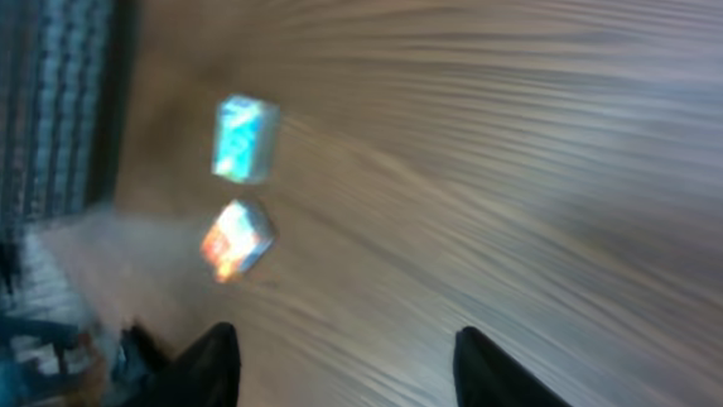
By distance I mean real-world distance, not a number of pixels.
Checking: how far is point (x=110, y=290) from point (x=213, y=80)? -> ~388 millimeters
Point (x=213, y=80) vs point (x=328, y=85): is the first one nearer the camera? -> nope
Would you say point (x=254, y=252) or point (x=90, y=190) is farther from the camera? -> point (x=90, y=190)
